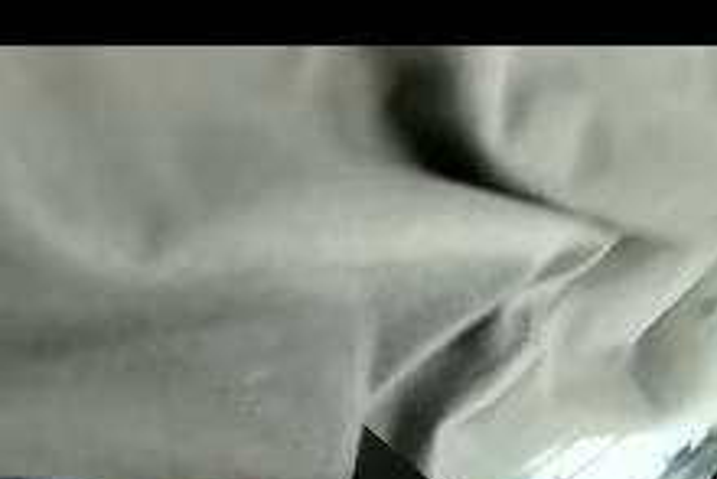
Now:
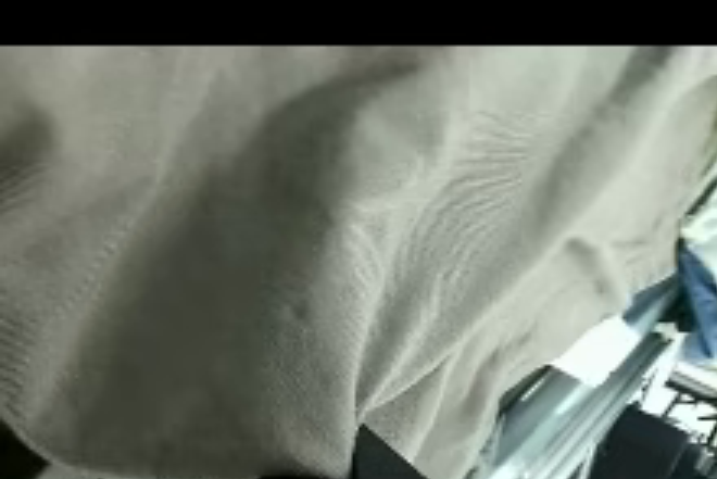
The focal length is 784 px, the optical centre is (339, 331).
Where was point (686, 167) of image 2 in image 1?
out of view
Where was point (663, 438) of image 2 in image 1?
out of view
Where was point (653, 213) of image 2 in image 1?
out of view
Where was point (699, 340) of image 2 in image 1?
out of view
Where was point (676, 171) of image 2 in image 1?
out of view
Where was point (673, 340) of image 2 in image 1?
out of view
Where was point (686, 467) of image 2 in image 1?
out of view
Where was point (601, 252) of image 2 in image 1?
out of view
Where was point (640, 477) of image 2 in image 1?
out of view
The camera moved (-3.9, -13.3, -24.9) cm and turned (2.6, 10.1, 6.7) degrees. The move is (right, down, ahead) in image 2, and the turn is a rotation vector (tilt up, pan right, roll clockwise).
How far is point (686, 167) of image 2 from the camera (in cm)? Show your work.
In image 1: out of view, so can't triangulate
Depth by eye ~ 64.0 cm
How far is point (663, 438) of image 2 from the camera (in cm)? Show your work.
In image 1: out of view, so can't triangulate
Depth by eye ~ 79.8 cm
